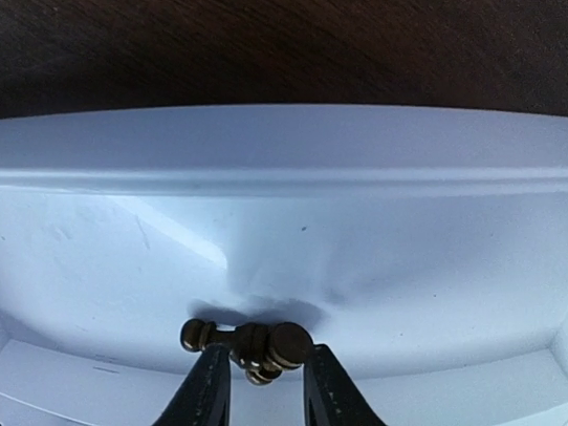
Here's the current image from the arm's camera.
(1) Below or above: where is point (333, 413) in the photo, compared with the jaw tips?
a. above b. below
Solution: b.
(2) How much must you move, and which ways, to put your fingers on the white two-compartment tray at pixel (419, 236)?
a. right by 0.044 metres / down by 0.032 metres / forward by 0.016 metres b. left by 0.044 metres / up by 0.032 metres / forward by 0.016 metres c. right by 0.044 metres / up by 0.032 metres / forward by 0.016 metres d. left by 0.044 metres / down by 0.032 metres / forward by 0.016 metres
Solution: c.
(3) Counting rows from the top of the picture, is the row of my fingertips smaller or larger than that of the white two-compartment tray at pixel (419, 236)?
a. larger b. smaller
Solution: a.
